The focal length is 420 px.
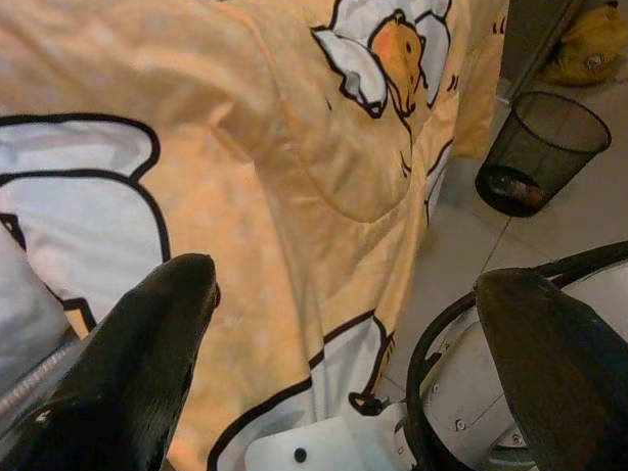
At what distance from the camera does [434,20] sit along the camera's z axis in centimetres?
51.6

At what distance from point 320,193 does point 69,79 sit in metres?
0.204

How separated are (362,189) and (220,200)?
0.537ft

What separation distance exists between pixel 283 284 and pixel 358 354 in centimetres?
12.0

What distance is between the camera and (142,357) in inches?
2.55

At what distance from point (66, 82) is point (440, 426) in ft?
0.959

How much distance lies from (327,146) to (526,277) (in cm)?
28.9

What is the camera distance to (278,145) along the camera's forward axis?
327 mm

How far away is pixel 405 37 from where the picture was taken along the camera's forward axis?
47.6 cm

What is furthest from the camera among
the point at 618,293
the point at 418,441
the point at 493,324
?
the point at 418,441

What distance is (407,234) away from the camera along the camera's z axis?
46.2 cm

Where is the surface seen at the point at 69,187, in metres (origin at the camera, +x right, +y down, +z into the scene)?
(-0.153, -0.030, 0.257)

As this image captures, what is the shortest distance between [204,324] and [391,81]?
16.07 inches

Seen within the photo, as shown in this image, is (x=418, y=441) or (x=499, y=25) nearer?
(x=418, y=441)

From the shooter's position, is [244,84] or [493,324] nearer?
[493,324]

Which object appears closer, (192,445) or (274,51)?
(192,445)

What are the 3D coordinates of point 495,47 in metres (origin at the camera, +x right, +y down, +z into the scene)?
(0.336, -0.348, 0.761)

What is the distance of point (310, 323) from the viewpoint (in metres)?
0.328

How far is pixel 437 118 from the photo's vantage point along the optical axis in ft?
1.910

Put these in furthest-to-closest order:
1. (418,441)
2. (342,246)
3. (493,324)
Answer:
1. (342,246)
2. (418,441)
3. (493,324)

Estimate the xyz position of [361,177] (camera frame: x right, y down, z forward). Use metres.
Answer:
(0.046, -0.056, 0.403)

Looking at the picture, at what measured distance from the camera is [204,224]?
0.280 metres

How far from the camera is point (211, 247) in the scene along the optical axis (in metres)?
0.277
